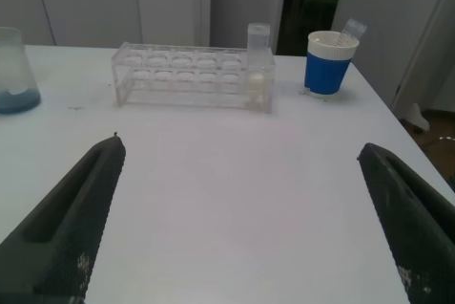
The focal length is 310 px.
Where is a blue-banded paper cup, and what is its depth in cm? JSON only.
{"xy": [329, 55], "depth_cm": 47.0}
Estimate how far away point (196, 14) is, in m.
1.04
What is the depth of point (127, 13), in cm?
129.6
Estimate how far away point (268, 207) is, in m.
0.33
